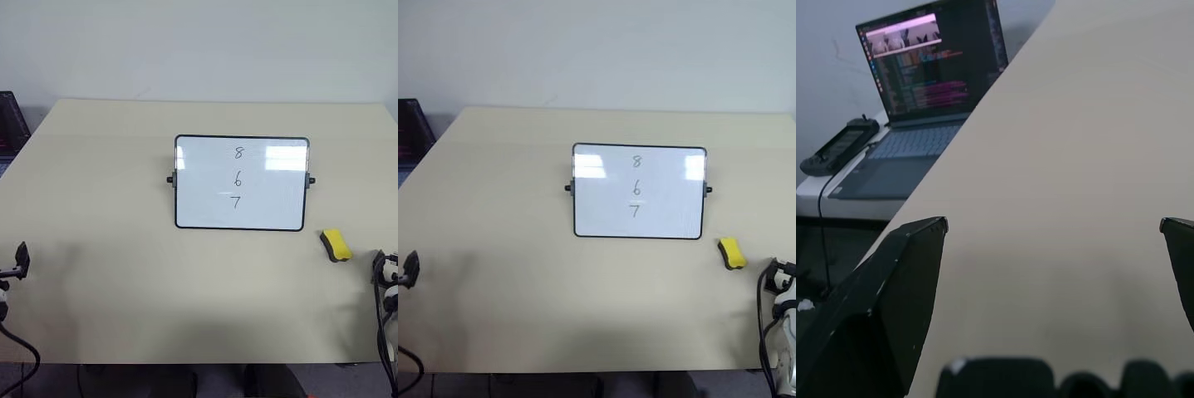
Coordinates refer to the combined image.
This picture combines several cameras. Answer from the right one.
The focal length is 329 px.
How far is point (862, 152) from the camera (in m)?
0.823
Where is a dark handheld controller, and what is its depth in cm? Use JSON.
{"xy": [842, 146], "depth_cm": 80.5}
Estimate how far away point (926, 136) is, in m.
0.794
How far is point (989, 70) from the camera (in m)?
0.762
